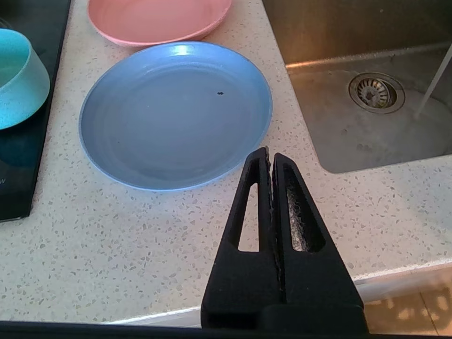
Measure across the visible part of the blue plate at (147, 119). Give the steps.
Actual size ~ 20.0 cm
Edge pixels: (78, 127), (272, 106)
Size in the image = sqrt((272 - 78)**2 + (127 - 106)**2) = 195 px
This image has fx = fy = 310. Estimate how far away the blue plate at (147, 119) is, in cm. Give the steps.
Depth = focal length * actual size / size in the image = 310 * 20.0 / 195 = 31.8 cm
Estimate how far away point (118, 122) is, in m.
0.335
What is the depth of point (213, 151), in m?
0.321
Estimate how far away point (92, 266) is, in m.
0.269
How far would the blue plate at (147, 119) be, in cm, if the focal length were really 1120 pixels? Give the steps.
Depth = focal length * actual size / size in the image = 1120 * 20.0 / 195 = 114.9 cm
